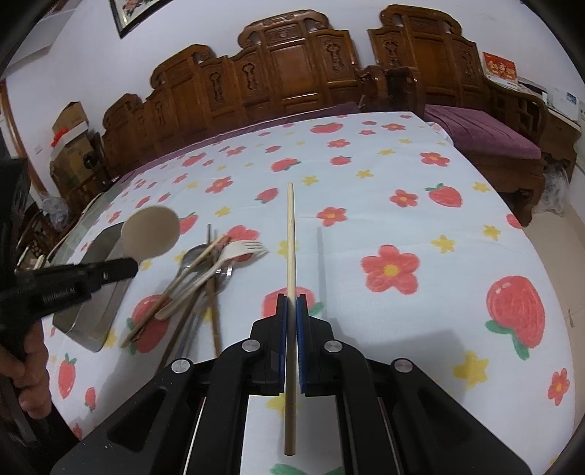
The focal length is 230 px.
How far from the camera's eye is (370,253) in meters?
0.208

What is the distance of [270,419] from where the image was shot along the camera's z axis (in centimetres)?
12.6

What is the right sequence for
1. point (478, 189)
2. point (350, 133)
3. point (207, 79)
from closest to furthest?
point (478, 189) → point (350, 133) → point (207, 79)

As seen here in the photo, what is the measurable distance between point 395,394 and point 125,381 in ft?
0.852

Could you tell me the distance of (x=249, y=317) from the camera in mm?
193

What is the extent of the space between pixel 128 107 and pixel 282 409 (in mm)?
2020

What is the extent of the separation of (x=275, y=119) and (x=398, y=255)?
1.140 meters

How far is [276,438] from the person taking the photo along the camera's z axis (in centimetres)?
11.5

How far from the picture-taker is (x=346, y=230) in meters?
0.236

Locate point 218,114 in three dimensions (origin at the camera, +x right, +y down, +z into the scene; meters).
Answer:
(-0.440, -0.801, 1.151)

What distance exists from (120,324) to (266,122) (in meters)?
1.138

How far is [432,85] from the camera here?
812mm

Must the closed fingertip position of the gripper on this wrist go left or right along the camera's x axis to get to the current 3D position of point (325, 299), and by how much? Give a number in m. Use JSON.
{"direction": "right", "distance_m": 0.028}

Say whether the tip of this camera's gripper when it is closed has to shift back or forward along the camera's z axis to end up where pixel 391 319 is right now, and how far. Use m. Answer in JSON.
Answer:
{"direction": "forward", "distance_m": 0.030}

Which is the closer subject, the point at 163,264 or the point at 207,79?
the point at 163,264

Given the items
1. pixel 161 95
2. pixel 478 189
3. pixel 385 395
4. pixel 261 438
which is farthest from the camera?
pixel 161 95

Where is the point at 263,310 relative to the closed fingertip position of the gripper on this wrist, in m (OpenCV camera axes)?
(-0.026, 0.020, 0.066)

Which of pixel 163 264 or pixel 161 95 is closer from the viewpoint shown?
pixel 163 264

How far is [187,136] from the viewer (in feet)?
4.121

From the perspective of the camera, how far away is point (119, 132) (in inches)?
50.50

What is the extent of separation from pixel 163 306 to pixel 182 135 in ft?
4.711

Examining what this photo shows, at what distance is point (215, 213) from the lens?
12.91 inches

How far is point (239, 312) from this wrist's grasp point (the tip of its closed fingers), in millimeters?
89

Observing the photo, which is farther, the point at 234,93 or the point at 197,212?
the point at 234,93

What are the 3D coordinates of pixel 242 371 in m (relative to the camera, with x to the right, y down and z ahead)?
(-0.016, 0.042, 0.066)

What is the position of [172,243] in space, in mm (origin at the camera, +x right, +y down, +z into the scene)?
(-111, -3, 189)

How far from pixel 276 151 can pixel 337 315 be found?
374 millimetres
